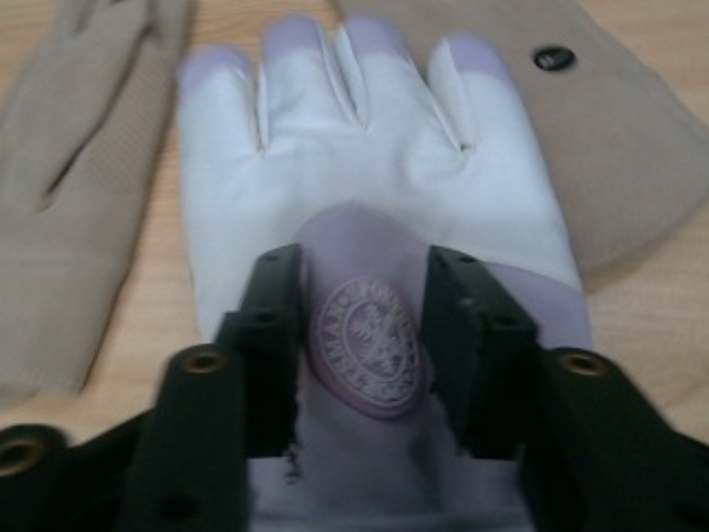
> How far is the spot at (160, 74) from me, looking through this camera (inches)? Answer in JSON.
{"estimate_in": 7.9}
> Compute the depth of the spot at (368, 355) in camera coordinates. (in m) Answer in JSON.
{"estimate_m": 0.099}
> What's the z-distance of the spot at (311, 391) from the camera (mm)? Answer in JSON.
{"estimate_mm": 96}
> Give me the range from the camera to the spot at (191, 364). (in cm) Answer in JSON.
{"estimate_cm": 6.8}
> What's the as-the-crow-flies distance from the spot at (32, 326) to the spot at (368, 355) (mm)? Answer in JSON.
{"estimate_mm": 117}
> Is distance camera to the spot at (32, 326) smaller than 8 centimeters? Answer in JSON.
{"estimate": false}
